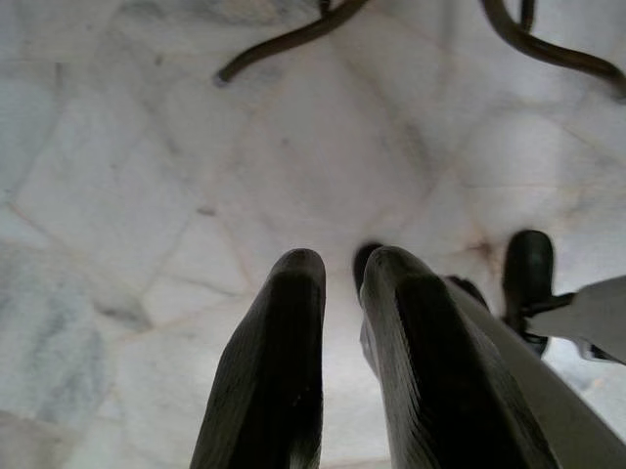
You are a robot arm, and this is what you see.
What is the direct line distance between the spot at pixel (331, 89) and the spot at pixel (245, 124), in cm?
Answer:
15.9 cm
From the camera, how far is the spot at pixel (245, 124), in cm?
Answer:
69.0 cm
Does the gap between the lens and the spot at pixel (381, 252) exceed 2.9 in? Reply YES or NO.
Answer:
YES
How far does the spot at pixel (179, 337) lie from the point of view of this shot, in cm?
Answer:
72.0 cm
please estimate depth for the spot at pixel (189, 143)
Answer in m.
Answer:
0.706 m
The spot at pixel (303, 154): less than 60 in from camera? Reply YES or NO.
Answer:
YES
